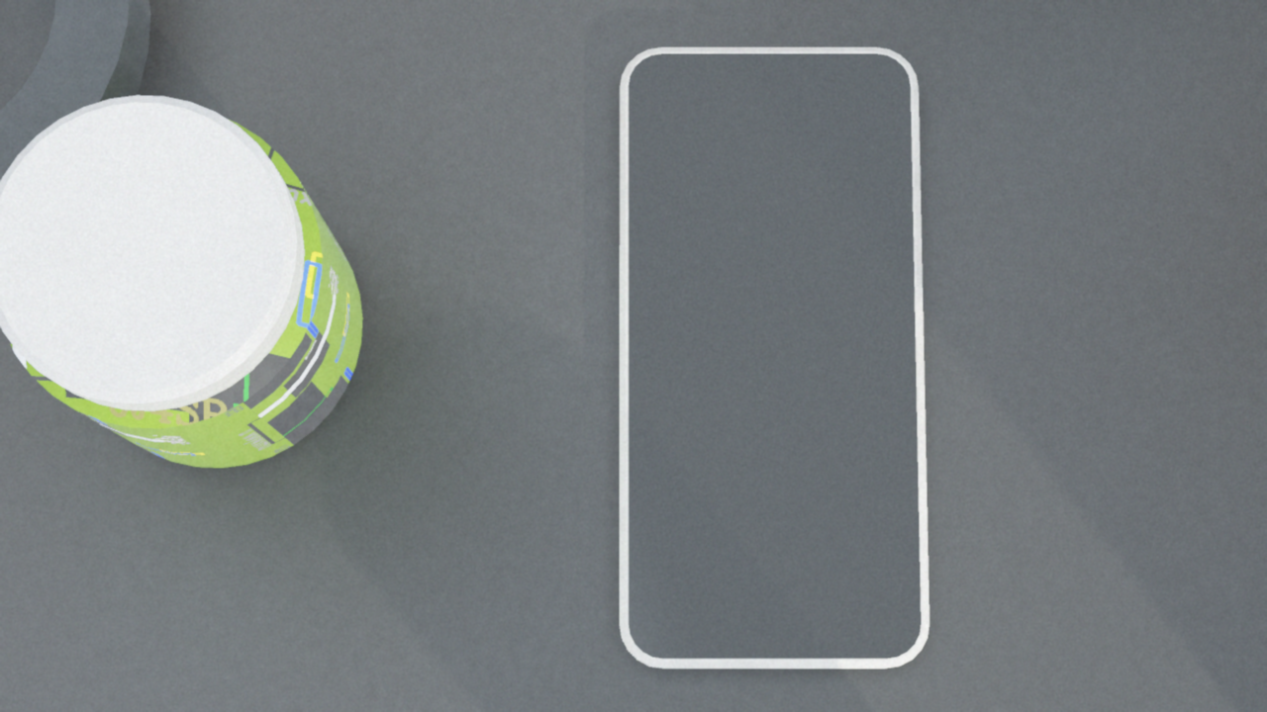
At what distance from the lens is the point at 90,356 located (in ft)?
1.532

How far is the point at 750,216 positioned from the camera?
56.5cm

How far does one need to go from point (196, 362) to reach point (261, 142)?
54mm

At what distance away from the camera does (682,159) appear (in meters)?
0.567

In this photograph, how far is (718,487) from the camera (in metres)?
0.554

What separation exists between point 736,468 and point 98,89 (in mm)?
177

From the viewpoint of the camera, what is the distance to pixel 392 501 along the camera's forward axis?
1.844 feet

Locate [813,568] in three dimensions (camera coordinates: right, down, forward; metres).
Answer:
(0.043, 0.050, 0.551)

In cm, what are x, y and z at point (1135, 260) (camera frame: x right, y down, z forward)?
(12.3, -2.3, 57.1)

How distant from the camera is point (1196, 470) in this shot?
1.847 ft

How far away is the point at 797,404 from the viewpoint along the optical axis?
0.557 m

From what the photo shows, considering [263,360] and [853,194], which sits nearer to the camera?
[263,360]

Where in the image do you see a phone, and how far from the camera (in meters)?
(771, 360), 0.559 meters

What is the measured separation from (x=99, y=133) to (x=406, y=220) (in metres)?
0.113

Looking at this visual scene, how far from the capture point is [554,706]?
554 millimetres

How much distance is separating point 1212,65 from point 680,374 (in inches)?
6.08

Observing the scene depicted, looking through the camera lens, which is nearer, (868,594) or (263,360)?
(263,360)
